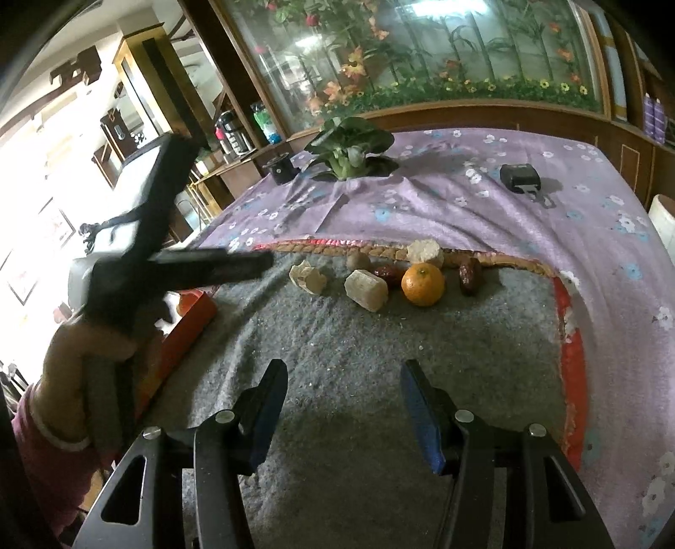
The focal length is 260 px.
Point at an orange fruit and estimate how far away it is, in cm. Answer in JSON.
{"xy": [422, 283], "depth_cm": 18.1}
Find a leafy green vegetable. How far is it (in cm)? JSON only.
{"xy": [343, 145], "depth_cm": 37.4}
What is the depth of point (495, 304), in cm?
16.9
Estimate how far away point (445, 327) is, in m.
0.18
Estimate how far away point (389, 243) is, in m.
0.25
